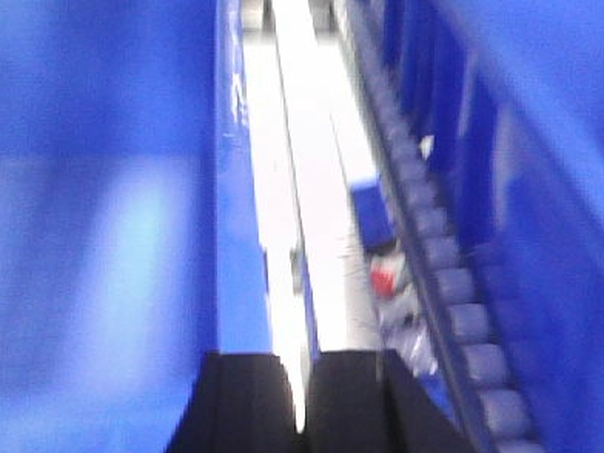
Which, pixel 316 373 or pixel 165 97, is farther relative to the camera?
pixel 165 97

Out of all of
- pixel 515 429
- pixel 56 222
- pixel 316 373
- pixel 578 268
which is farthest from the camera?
pixel 56 222

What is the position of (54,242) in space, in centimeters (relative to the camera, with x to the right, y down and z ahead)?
(-16.5, 1.1, 50.7)

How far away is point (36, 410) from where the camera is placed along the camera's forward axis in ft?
0.617

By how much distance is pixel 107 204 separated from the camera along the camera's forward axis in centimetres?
53.8

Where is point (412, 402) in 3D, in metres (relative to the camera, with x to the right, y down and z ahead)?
(0.015, 0.023, 0.103)

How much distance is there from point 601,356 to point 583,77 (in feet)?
1.032

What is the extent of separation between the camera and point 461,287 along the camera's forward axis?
1.631 feet

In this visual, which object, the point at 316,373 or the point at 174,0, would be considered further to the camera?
the point at 174,0

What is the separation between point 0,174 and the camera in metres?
0.565

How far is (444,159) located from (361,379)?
1.487ft

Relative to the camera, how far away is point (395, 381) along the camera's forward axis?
10.9cm

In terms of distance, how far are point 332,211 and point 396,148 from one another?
79 millimetres

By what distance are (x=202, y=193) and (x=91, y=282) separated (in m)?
0.111

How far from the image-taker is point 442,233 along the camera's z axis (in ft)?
1.764

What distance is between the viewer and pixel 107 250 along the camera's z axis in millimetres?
501

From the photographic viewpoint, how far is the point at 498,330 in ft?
1.505
